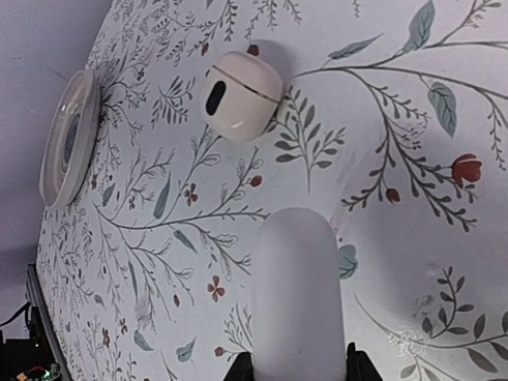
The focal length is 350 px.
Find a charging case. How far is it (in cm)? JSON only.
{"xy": [242, 90], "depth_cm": 16.5}
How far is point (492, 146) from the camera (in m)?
0.11
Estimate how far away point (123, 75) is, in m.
0.34
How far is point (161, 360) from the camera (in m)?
0.21
